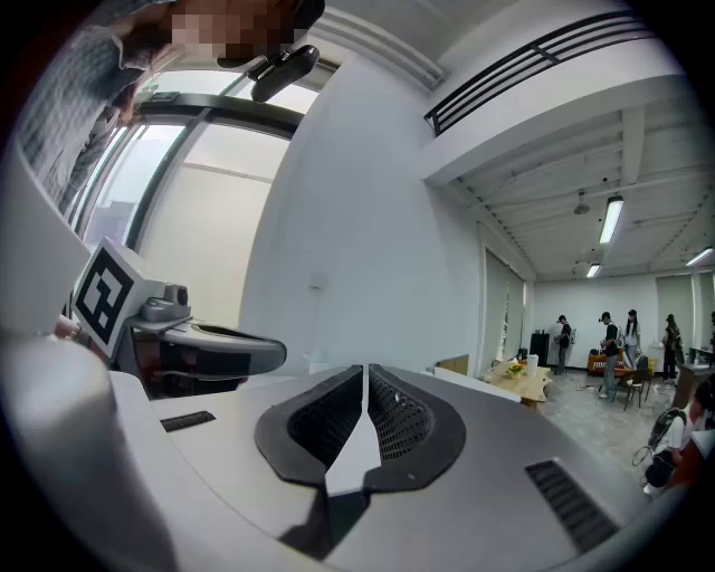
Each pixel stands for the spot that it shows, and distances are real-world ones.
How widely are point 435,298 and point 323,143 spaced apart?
4.843 feet

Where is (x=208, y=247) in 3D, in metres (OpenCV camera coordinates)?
(-0.885, -0.217, 0.766)

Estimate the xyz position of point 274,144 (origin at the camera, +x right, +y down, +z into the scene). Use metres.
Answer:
(-0.615, -0.990, 0.906)

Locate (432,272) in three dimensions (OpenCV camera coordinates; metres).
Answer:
(0.608, -0.110, 1.372)

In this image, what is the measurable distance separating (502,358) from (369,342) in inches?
138.52

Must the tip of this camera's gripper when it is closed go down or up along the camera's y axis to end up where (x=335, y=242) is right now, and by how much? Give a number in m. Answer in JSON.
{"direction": "up", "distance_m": 0.301}

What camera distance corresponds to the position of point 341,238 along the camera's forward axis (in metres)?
0.99

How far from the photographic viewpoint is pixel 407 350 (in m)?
1.18

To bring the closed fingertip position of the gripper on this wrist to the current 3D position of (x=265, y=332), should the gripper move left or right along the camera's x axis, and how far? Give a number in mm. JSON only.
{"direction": "left", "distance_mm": 473}

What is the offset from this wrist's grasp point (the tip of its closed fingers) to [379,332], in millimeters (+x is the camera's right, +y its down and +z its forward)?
(123, 257, 968)

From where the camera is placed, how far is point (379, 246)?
111.9 cm

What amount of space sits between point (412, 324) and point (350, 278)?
1.981ft

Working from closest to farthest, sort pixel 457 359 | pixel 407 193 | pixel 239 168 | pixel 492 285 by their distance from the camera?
1. pixel 239 168
2. pixel 407 193
3. pixel 457 359
4. pixel 492 285

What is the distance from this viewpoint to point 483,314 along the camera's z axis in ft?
5.84

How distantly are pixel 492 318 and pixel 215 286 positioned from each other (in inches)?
137.44

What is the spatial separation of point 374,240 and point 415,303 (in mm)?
556

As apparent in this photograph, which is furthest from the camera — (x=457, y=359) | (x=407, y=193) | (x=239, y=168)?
(x=457, y=359)

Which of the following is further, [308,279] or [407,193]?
[407,193]

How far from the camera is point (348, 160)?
1.05m

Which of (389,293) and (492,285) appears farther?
(492,285)

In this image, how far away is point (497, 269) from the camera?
8.680 feet

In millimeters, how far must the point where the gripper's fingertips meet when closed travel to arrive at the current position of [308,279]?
831

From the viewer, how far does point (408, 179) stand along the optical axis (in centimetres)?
132.5

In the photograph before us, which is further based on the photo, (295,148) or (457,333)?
(457,333)

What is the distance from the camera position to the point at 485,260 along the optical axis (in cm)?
189.5

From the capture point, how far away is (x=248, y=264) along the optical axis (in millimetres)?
732

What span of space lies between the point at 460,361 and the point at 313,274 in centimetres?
166.0
